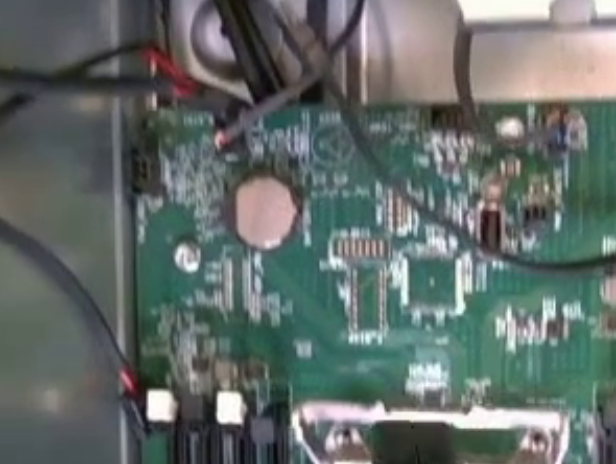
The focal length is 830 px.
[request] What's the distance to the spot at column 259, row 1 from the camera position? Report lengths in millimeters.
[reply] 255 mm
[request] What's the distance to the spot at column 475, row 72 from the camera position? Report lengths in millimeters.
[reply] 238 mm
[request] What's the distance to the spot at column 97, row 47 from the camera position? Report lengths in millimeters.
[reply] 228 mm
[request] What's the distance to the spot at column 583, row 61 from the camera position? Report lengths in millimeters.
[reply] 233 mm
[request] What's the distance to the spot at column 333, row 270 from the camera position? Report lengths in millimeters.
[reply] 239 mm
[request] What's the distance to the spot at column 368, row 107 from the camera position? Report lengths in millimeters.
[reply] 235 mm
